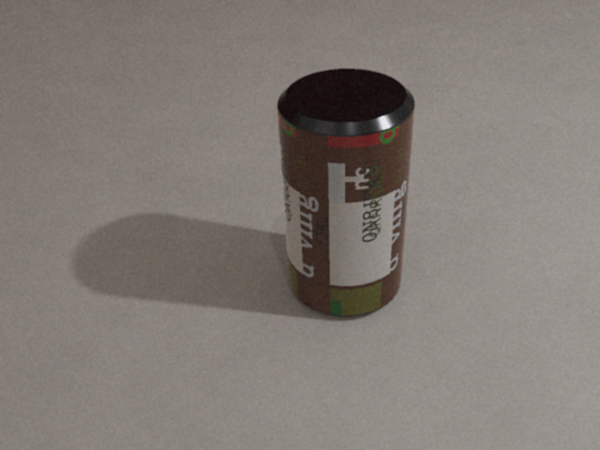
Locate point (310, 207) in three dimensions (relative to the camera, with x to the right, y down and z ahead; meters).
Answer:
(0.005, -0.009, 0.308)

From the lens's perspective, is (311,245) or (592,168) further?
(592,168)

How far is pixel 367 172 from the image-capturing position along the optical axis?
0.951 ft

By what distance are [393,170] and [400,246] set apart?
56mm

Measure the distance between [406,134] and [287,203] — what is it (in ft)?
0.23

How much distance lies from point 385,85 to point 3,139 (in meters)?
0.37

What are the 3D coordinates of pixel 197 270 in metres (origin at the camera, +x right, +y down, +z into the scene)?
(-0.063, 0.028, 0.388)

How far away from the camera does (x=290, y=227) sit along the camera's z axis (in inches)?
13.07

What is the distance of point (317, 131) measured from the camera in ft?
0.92

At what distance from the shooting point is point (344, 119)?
0.28 meters

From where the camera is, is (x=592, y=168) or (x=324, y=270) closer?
(x=324, y=270)

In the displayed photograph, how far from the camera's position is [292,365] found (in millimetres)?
326

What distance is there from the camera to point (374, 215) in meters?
0.31

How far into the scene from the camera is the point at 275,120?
0.54m

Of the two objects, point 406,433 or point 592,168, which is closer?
point 406,433

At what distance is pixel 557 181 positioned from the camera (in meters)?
0.45

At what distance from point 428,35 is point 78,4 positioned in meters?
0.45
